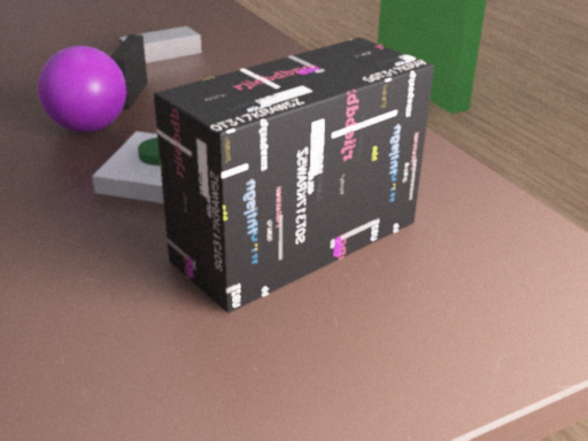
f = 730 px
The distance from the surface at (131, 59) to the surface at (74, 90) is 3.6in.
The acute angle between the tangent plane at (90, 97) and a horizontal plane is 79°.
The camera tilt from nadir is 57°.
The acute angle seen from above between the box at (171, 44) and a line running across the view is 32°.
